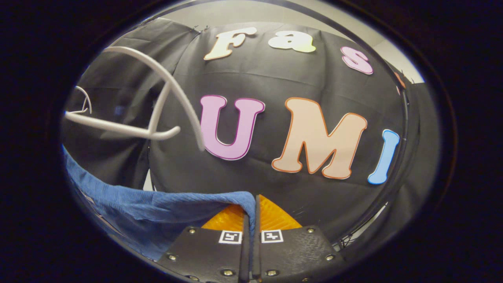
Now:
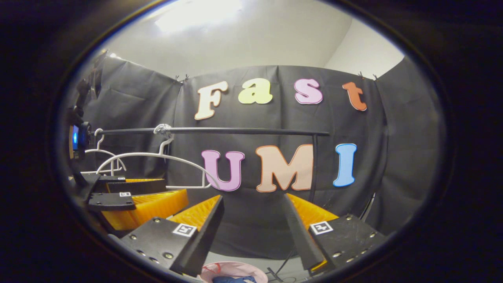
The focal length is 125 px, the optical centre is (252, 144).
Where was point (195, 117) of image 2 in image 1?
[205, 57]
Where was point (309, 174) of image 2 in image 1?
[349, 157]
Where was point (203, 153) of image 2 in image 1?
[204, 99]
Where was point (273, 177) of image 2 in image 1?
[302, 150]
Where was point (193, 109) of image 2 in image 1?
[205, 51]
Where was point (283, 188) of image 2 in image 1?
[311, 170]
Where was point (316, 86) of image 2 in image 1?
[366, 59]
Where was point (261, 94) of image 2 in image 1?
[300, 43]
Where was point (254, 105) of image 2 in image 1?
[289, 51]
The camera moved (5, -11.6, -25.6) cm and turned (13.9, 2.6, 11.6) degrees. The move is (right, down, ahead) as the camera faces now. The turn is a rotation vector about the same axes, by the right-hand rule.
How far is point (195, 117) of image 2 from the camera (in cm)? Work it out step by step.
Match in image 1: (205, 57)
Lens distortion: too large to triangulate
Depth by eye ≈ 85.8 cm
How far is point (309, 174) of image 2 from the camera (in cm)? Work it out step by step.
Match in image 1: (349, 157)
Lens distortion: too large to triangulate
Depth by eye ≈ 63.0 cm
